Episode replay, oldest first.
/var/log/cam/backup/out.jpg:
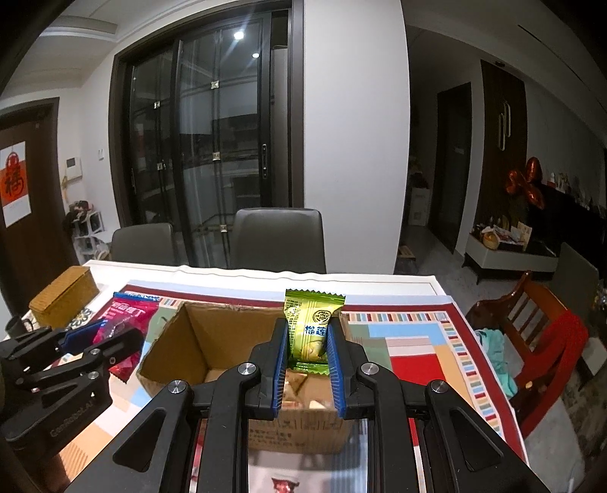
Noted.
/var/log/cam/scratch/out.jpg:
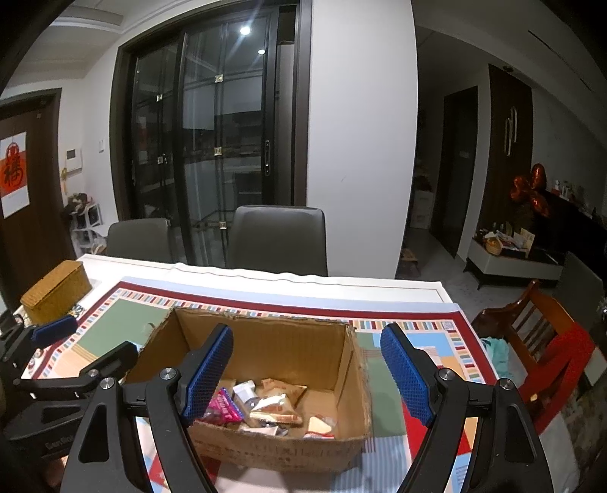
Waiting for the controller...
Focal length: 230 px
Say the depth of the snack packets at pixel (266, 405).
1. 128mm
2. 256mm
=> 2
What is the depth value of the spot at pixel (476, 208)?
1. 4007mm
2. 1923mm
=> 2
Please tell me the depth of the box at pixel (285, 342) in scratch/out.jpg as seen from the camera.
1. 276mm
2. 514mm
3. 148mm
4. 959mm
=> 1
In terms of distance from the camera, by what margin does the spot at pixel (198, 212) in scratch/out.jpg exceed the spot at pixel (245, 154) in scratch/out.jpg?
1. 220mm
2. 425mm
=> 1
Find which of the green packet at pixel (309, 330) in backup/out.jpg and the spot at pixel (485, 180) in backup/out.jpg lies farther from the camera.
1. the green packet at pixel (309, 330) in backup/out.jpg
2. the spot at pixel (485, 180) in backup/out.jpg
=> 2
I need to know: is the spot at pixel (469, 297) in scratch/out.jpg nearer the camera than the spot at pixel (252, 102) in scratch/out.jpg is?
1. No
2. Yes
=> 1
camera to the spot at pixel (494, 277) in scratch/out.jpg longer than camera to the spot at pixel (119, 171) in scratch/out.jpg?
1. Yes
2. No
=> 1
